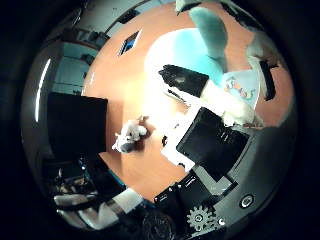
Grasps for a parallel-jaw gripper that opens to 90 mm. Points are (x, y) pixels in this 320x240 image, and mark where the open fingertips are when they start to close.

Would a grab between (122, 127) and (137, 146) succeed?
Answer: Yes

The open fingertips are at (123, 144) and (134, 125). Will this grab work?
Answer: No

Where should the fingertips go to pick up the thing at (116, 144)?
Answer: [[120, 129], [136, 148]]

